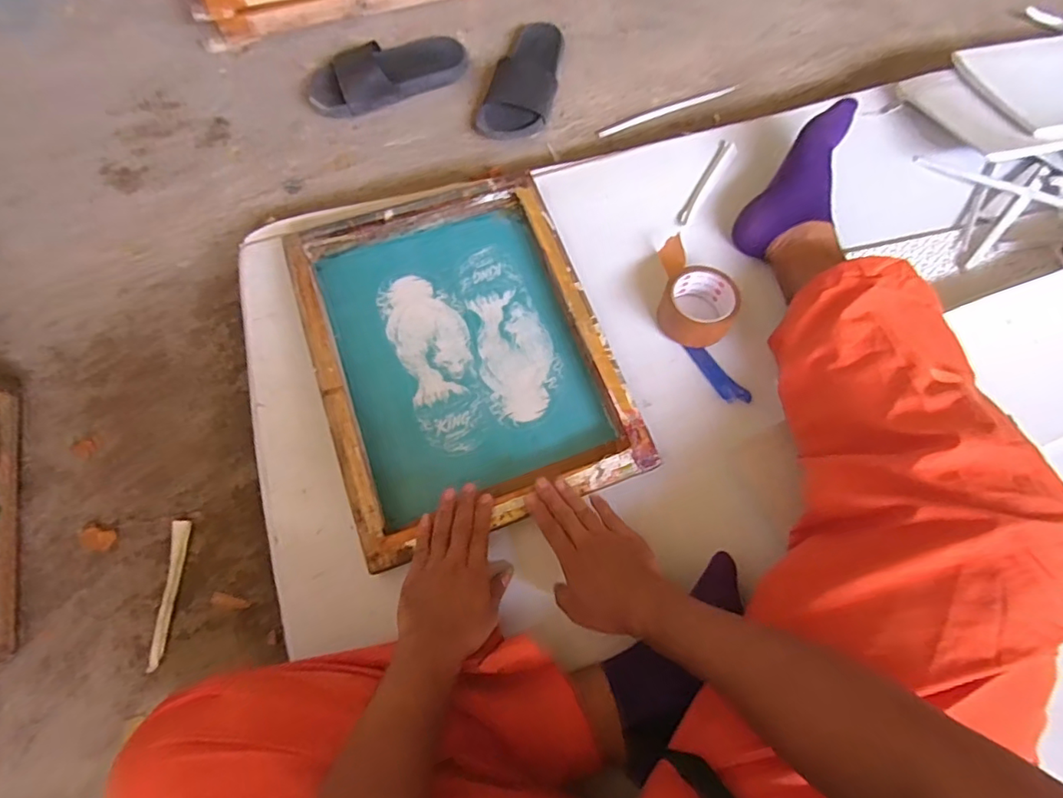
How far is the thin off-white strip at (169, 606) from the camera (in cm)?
66.7
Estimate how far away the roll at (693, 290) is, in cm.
74.8
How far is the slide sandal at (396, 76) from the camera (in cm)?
95.5
